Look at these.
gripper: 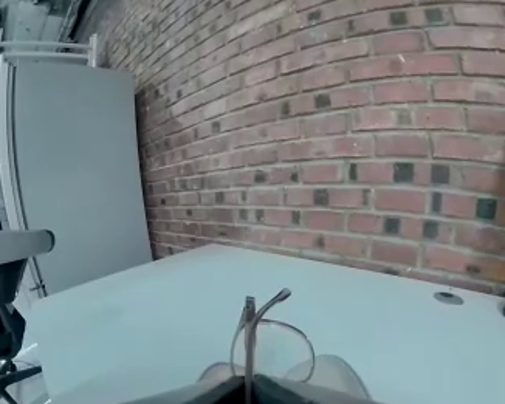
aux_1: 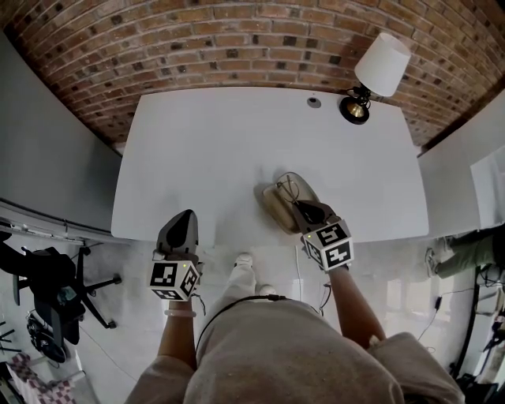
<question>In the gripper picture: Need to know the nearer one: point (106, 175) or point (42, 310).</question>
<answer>point (42, 310)</answer>
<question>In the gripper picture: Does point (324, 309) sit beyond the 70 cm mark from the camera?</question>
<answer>no</answer>
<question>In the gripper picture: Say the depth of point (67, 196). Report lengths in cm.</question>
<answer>73.9 cm</answer>
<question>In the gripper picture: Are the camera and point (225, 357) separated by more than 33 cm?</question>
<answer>no</answer>
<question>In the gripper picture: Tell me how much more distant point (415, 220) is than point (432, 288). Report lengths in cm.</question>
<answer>6.4 cm</answer>
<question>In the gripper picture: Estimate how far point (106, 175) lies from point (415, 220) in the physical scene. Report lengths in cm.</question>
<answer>102.7 cm</answer>
